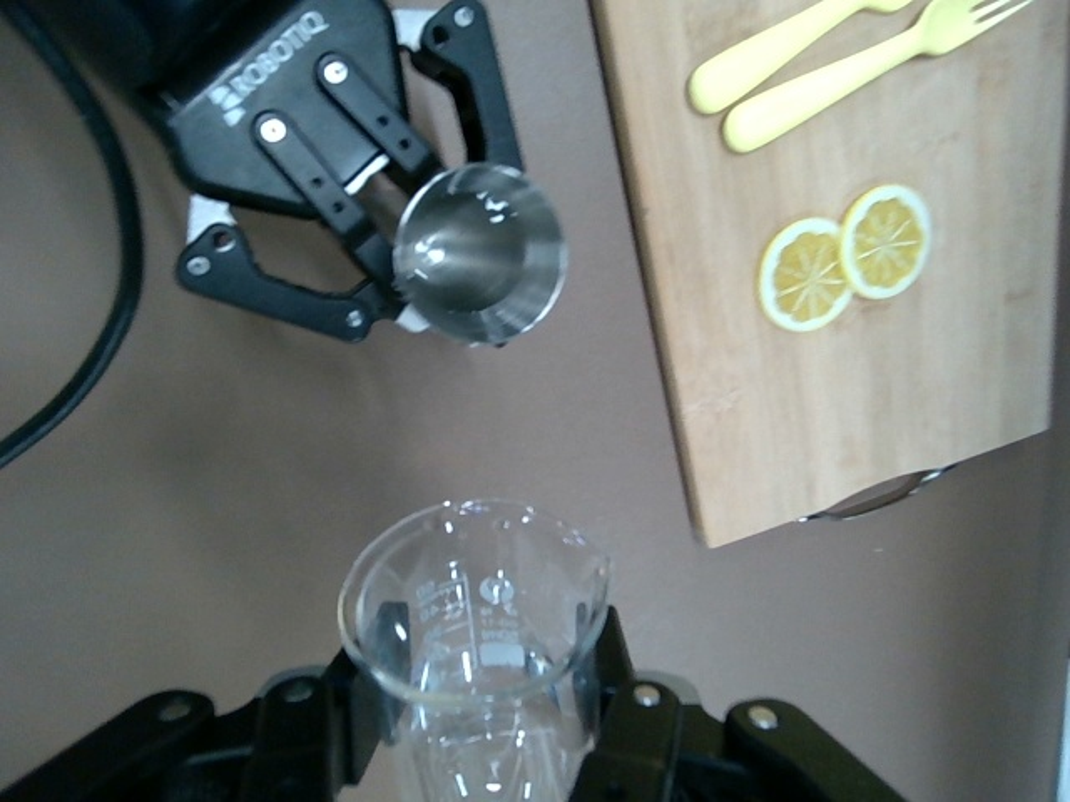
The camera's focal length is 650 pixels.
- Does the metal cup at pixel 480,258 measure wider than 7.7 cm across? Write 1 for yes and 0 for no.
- 0
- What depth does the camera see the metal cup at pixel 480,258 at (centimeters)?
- ~18.7 cm
